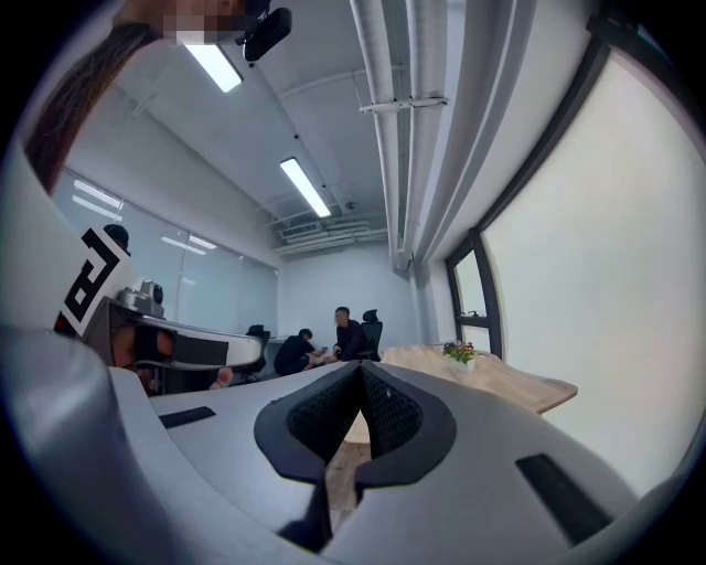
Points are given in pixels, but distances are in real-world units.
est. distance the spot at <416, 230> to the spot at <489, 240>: 0.755 m
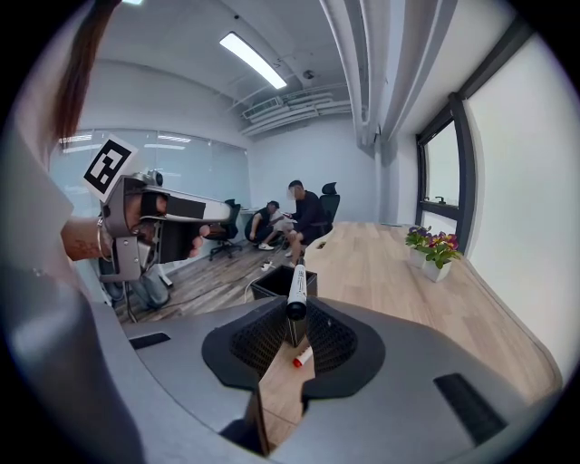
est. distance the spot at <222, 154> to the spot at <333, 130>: 2.461 m
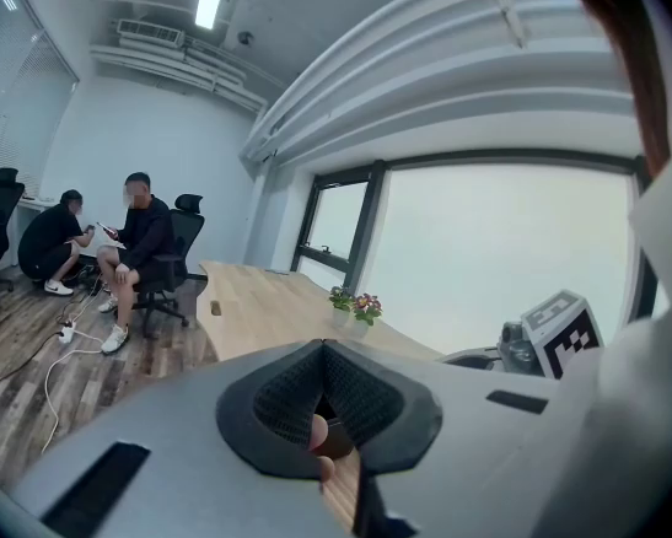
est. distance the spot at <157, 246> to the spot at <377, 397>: 1.611 m
